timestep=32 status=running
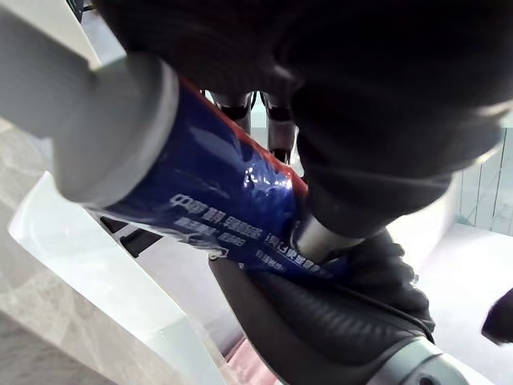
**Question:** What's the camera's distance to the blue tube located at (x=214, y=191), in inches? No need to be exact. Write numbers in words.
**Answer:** Three inches

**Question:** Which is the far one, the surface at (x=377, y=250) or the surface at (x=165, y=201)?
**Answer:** The surface at (x=377, y=250)

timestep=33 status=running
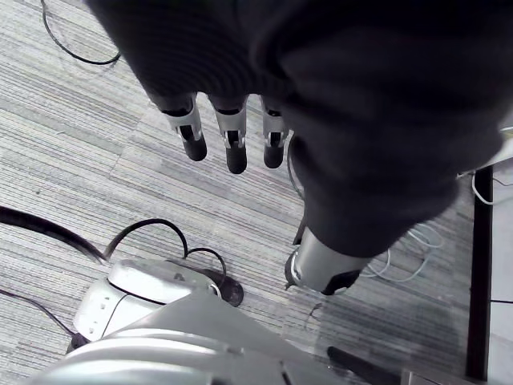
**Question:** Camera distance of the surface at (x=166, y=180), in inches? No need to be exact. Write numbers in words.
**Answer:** Twenty-two inches

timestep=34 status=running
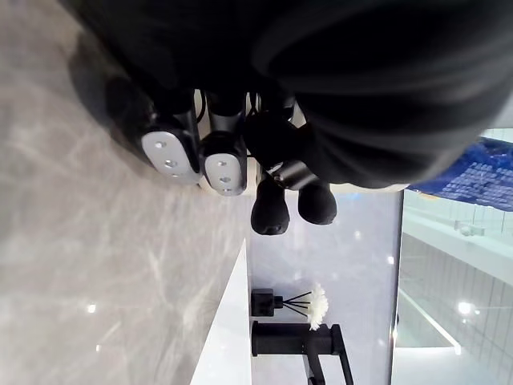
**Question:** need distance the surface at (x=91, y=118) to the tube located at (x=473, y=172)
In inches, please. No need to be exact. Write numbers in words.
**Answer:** Seven inches

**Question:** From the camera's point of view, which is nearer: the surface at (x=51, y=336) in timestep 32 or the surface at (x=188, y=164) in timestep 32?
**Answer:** The surface at (x=188, y=164) in timestep 32

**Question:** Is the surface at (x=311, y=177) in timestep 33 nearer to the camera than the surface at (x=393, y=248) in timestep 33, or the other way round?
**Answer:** The surface at (x=311, y=177) in timestep 33

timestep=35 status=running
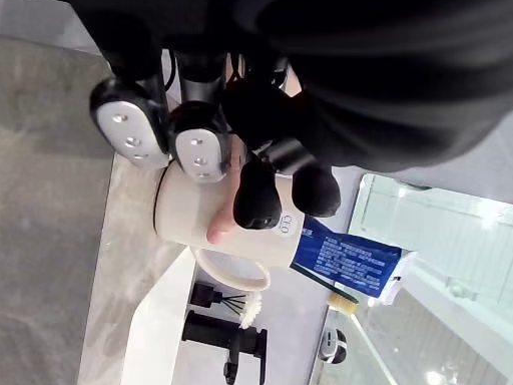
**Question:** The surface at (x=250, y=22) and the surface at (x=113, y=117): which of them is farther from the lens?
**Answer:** The surface at (x=113, y=117)

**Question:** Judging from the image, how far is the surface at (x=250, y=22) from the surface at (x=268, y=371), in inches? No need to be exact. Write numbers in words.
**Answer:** Thirty-one inches

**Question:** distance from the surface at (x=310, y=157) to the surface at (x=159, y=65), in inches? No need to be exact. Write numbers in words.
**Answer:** Two inches

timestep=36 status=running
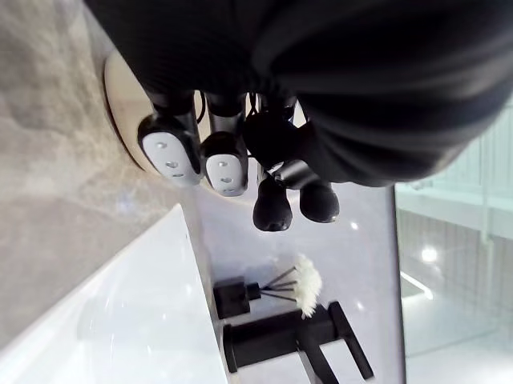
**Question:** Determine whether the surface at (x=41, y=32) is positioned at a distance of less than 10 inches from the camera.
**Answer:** Yep

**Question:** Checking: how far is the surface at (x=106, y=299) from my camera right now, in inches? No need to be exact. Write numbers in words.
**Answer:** Eight inches

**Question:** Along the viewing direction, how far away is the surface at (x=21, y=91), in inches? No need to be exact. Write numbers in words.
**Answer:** Five inches

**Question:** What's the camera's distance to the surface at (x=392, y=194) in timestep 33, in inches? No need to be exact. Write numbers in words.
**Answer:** Three inches

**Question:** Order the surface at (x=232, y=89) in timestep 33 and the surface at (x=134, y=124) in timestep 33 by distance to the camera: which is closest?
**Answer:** The surface at (x=232, y=89) in timestep 33

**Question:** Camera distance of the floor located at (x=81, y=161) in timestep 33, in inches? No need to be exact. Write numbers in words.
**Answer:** Twenty-one inches

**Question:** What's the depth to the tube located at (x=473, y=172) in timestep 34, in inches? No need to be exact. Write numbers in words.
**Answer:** Five inches

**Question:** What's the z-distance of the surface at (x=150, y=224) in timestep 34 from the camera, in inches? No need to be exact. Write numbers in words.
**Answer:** Four inches

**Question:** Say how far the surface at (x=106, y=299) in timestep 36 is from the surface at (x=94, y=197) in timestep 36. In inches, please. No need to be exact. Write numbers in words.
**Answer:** Four inches

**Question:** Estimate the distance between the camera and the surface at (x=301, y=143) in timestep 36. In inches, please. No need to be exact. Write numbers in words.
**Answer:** Three inches

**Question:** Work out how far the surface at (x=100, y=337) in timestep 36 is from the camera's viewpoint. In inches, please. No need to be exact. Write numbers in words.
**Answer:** Eight inches

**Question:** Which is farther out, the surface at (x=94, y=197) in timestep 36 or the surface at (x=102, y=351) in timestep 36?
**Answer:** The surface at (x=102, y=351) in timestep 36

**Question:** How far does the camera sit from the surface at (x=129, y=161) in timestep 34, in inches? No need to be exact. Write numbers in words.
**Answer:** Three inches

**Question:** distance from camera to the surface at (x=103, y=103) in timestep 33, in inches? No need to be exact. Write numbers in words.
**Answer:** Twenty-two inches

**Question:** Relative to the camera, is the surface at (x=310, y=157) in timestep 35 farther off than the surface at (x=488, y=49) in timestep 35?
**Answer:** Yep

